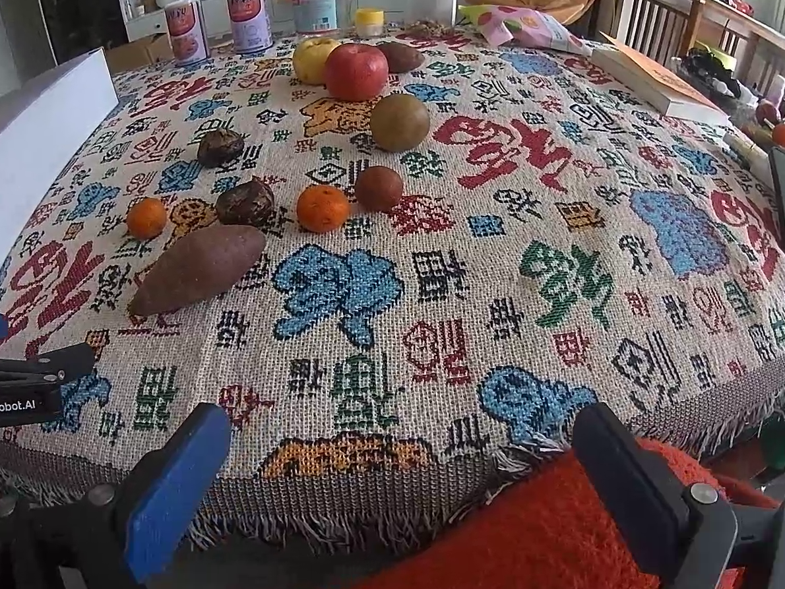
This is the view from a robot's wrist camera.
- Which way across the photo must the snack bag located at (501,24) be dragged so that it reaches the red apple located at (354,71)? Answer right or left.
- left
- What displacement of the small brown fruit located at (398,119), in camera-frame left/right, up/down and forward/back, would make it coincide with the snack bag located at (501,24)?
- 15.4cm right, 27.0cm up and 21.1cm forward
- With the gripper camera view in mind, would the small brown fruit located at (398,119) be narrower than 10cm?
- yes
